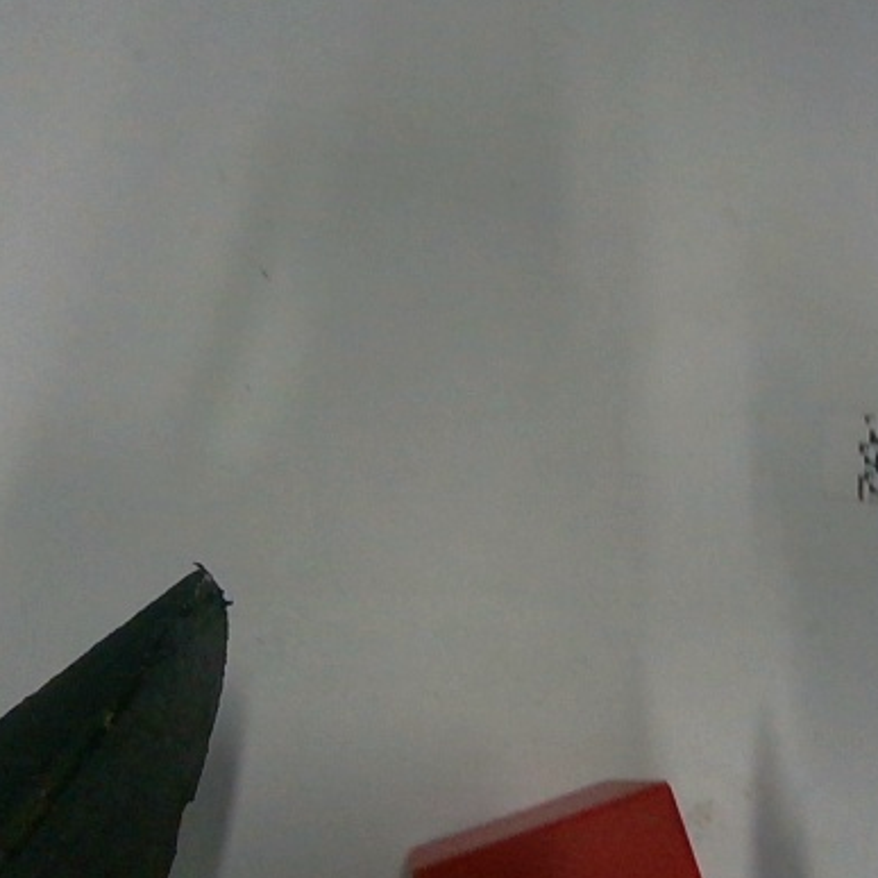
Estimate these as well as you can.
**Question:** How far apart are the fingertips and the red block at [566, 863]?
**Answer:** Around 44mm, I'd say.

